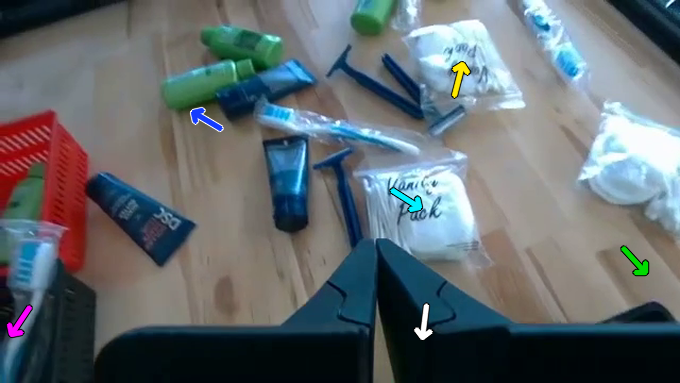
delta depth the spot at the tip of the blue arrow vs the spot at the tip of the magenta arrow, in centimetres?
13.1 centimeters
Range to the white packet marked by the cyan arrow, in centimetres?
27.3 centimeters
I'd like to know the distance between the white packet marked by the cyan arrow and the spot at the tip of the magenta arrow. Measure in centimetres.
30.8 centimeters
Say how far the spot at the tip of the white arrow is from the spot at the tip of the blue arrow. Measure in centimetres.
37.4 centimeters
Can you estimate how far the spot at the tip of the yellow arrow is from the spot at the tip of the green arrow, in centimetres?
22.9 centimeters
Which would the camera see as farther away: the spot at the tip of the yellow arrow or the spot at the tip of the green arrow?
The spot at the tip of the yellow arrow
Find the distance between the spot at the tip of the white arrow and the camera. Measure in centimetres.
6.1 centimeters
